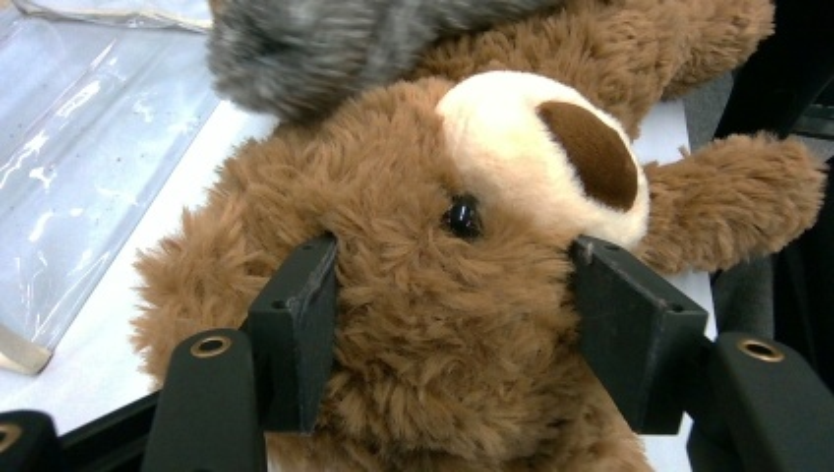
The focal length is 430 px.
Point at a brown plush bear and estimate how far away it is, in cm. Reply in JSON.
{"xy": [465, 388], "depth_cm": 8.7}
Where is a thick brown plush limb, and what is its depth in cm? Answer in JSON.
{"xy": [722, 221], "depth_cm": 15.3}
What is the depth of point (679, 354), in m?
0.07
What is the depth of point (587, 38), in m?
0.16
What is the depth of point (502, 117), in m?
0.10
